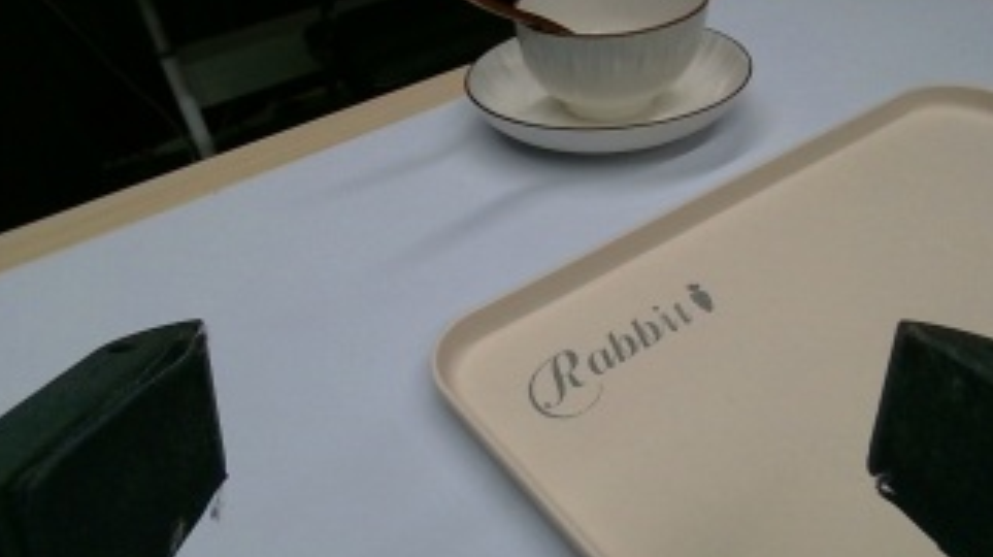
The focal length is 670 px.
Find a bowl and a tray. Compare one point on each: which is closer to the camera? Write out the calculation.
Bowl: at (604, 69), depth ≈ 37.7 cm
Tray: at (663, 382), depth ≈ 26.7 cm
Depths: 26.7 < 37.7
Closer to the camera: tray
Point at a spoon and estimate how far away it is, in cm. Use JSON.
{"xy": [490, 4], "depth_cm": 35.1}
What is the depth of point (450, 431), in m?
0.263
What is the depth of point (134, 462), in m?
0.072
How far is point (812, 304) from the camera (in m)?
0.291
